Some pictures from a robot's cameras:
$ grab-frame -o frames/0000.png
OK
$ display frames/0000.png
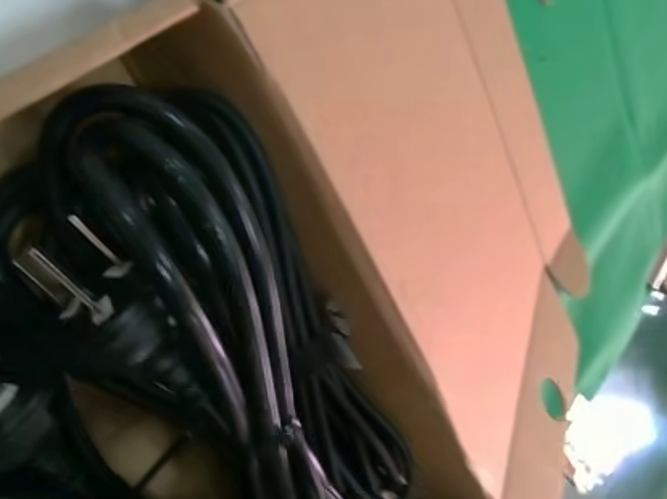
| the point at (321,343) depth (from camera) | 21.5 centimeters |
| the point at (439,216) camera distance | 27.4 centimeters |
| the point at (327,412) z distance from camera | 22.3 centimeters |
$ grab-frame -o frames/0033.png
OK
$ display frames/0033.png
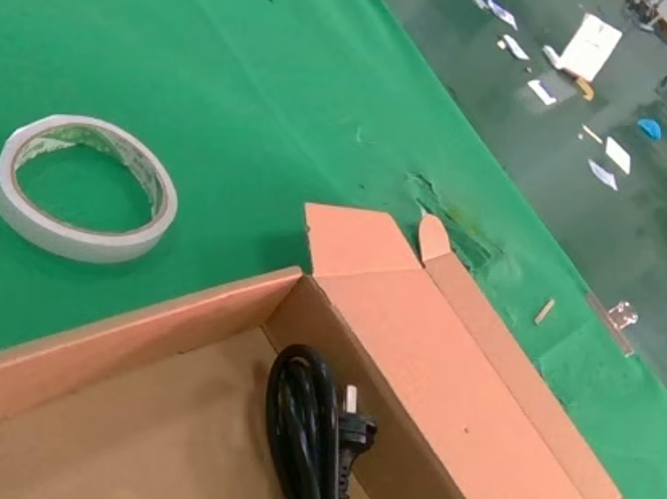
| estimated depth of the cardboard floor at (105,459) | 27.8 centimeters |
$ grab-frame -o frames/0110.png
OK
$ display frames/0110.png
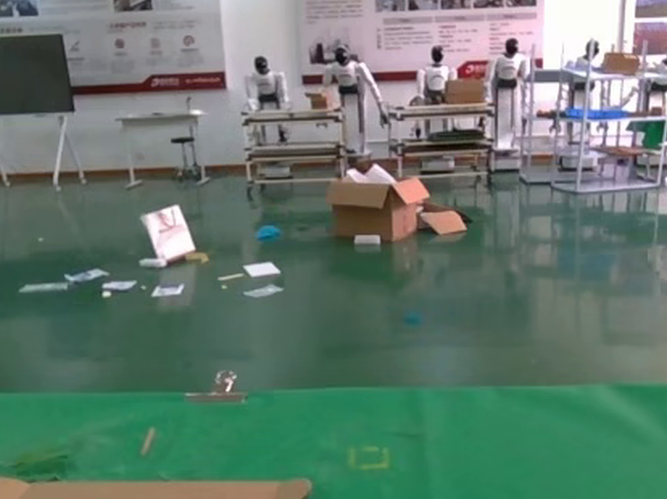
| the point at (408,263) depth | 426.8 centimeters |
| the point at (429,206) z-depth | 502.5 centimeters |
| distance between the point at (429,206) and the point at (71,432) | 447.7 centimeters |
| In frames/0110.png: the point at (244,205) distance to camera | 606.2 centimeters |
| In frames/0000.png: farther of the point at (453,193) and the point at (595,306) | the point at (595,306) |
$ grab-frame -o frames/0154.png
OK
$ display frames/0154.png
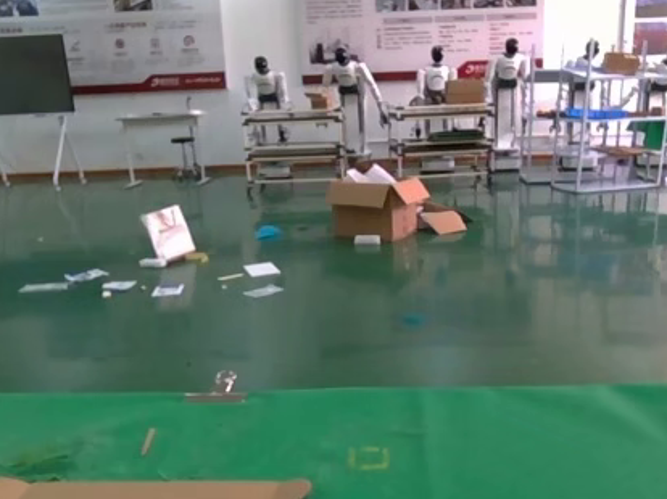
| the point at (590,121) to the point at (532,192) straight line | 87.4 centimeters |
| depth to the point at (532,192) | 615.5 centimeters |
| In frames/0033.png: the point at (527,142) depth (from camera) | 303.2 centimeters |
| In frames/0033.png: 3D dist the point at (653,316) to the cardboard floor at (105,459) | 296.4 centimeters |
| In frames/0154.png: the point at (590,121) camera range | 603.4 centimeters |
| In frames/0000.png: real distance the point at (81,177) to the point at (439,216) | 15.7 centimeters |
